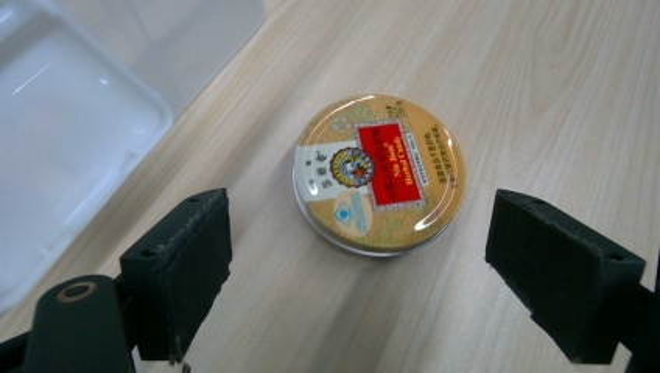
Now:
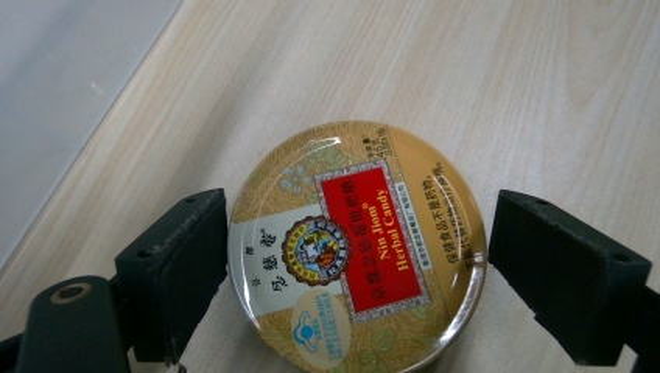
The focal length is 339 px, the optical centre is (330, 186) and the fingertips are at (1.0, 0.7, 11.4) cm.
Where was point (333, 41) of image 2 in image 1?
[366, 56]
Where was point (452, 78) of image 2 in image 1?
[448, 86]
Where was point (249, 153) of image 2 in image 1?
[304, 119]
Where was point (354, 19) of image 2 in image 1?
[381, 44]
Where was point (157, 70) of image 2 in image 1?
[242, 64]
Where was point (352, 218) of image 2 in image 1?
[377, 151]
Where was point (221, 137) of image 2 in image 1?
[284, 110]
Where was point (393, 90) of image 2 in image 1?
[406, 91]
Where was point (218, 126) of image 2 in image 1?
[282, 102]
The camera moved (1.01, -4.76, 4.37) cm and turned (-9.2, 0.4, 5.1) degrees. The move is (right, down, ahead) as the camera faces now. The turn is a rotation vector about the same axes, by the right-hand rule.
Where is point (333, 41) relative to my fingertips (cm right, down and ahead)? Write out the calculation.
Same point in image 1: (366, 56)
Lens distortion: small
With the camera's turn undone = (366, 56) rotated by (9.2, -0.4, -5.1) degrees = (351, -14)
Parallax in y = -14 - 41 = -55 px
Pixels from centre = -14 - 186 = -200 px
Depth = (focal length × move down - pixels from centre × move ahead) / parallax = (339 × (-4.76) - (-200) × 4.37) / (-55) = (-1613.64 - (-874)) / (-55) = -739.64 / (-55) = 13.4 cm
Right of the camera = (x - centre x) × depth / focal length = (333 - 330) × 13.4 / 339 = 0.1 cm
Down from the camera = (y - centre y) × depth / focal length = (41 - 186) × 13.4 / 339 = -5.7 cm
Offset = (right, down, depth) - fingertips = (0.1, -5.7, 13.4) - (1.0, 0.7, 11.4) = (-0.9, -6.4, 2.0) cm
Between the fingers? no
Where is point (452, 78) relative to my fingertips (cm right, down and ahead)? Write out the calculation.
Same point in image 1: (448, 86)
Lens distortion: small
With the camera's turn undone = (448, 86) rotated by (9.2, -0.4, -5.1) degrees = (441, 13)
Parallax in y = 13 - 78 = -65 px
Pixels from centre = 13 - 186 = -173 px
Depth = (focal length × move down - pixels from centre × move ahead) / parallax = (339 × (-4.76) - (-173) × 4.37) / (-65) = (-1613.64 - (-756.01)) / (-65) = -857.63 / (-65) = 13.2 cm
Right of the camera = (x - centre x) × depth / focal length = (452 - 330) × 13.2 / 339 = 4.8 cm
Down from the camera = (y - centre y) × depth / focal length = (78 - 186) × 13.2 / 339 = -4.2 cm
Offset = (right, down, depth) - fingertips = (4.8, -4.2, 13.2) - (1.0, 0.7, 11.4) = (3.8, -4.9, 1.8) cm
Between the fingers? no
